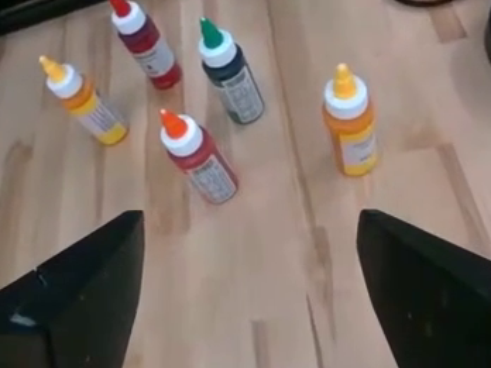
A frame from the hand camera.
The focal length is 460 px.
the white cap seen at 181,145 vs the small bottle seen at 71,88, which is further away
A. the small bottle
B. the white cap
A.
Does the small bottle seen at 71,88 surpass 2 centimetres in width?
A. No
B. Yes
B.
